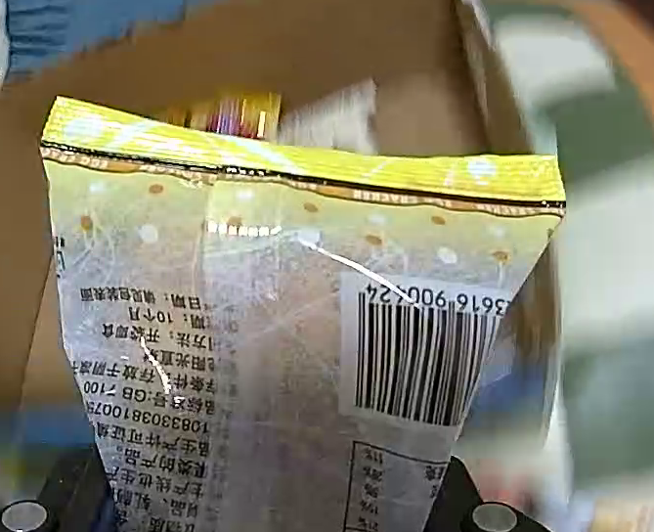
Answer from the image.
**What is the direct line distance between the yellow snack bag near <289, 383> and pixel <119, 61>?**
348 millimeters.

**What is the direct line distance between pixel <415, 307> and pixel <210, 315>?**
28 millimeters.

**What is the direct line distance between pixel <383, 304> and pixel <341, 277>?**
7 millimeters.

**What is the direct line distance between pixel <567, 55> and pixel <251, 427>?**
328 millimeters.

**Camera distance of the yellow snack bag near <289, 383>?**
85 millimeters.

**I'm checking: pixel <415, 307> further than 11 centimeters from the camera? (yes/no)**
No.

